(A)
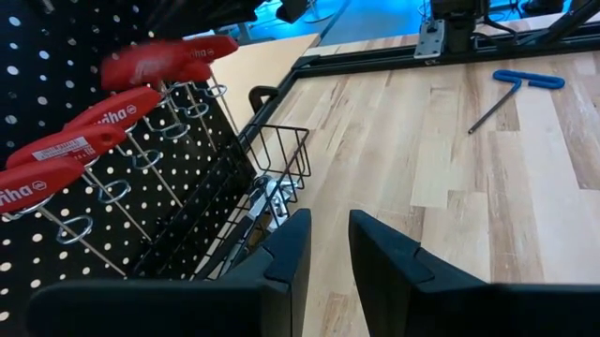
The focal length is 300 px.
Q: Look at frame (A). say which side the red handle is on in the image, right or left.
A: left
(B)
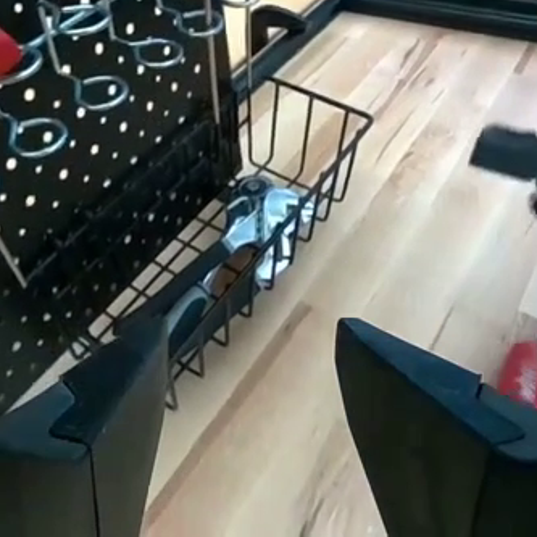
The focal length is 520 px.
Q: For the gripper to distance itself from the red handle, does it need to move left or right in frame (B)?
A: left
